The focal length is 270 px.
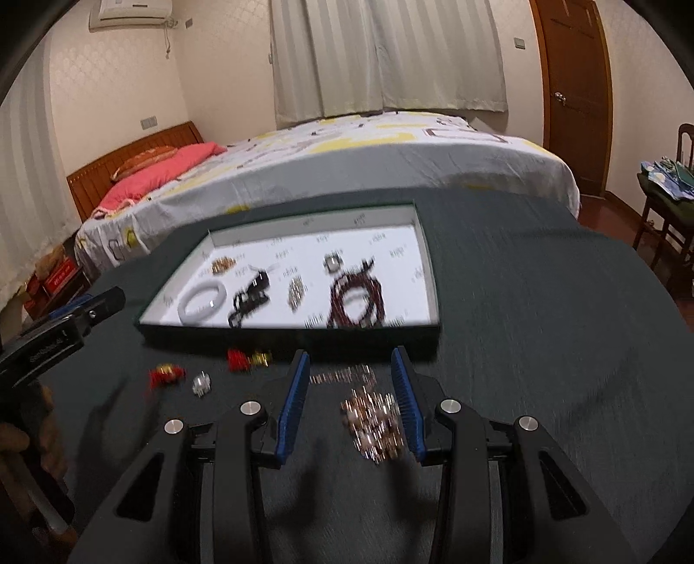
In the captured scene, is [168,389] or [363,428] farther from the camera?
[168,389]

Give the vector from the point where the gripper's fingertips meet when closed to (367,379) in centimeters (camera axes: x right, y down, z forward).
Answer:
(1.1, 2.8, 5.7)

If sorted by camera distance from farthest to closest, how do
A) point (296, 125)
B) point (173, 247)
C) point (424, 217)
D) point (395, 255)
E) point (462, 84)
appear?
point (296, 125) → point (462, 84) → point (173, 247) → point (424, 217) → point (395, 255)

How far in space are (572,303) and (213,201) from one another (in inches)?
30.30

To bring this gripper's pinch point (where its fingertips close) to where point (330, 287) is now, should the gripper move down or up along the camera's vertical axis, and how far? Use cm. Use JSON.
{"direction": "up", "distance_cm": 4.0}

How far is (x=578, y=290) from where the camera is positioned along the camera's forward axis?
0.206 m

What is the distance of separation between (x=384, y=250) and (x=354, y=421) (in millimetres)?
205

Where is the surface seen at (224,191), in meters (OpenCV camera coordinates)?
(-0.330, -0.259, 0.605)

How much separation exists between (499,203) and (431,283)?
297 mm

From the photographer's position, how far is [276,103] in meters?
1.574

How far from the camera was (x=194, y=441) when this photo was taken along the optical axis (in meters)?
0.061

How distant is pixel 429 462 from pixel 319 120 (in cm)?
203.2

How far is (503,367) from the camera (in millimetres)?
170

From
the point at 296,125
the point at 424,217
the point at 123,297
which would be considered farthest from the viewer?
the point at 296,125

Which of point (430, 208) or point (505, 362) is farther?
point (430, 208)

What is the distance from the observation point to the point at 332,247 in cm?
33.2

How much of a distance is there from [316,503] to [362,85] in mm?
1963

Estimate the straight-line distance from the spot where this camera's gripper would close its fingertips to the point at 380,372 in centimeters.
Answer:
6.8

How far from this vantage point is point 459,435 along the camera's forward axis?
6.2cm

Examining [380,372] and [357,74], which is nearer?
[380,372]

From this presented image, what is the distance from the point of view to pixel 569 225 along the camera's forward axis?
30.0 centimetres

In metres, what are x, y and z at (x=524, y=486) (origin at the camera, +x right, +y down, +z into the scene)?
(0.044, 0.049, 0.043)

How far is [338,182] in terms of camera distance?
0.540 meters

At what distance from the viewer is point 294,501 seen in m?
0.123

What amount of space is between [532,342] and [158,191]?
131.5 cm

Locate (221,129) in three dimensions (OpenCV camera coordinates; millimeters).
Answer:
(-1091, -1360, 1745)

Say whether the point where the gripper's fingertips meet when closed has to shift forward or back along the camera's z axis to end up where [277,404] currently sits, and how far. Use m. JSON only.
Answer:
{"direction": "back", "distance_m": 0.049}
